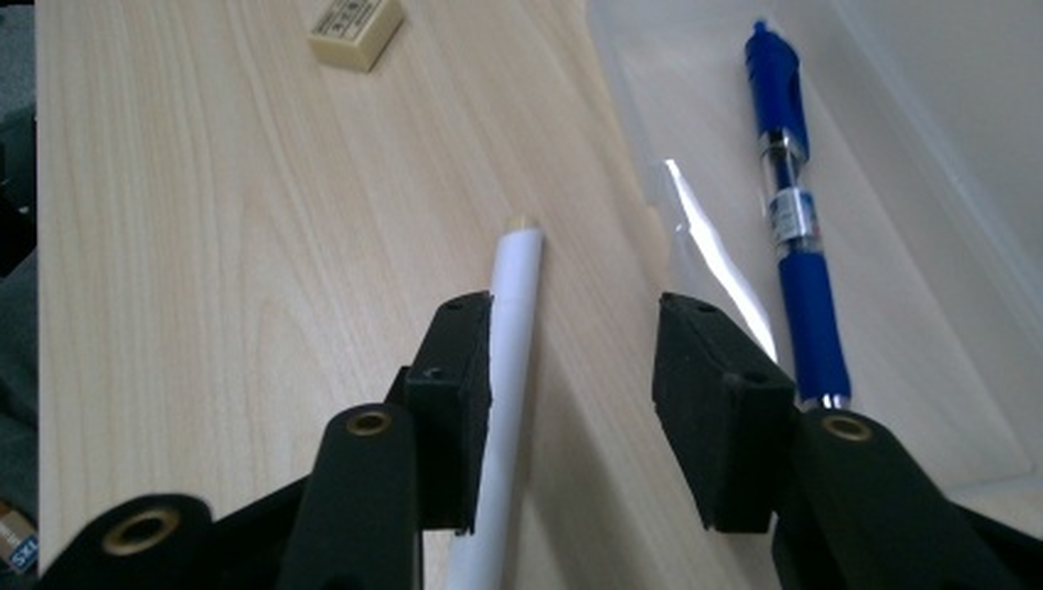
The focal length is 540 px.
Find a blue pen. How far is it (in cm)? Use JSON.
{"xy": [773, 65], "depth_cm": 17.1}
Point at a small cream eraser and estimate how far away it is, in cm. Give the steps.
Position in the image: (352, 30)
Edges: (311, 35), (392, 35)
Apparent span = 392 - 311 = 81 px
Actual span ≈ 2.9 cm
Depth = focal length · actual span / apparent span = 540 · 2.9 / 81 = 19.3 cm
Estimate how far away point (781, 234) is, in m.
0.147
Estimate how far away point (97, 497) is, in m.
0.138
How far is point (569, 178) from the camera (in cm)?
17.2
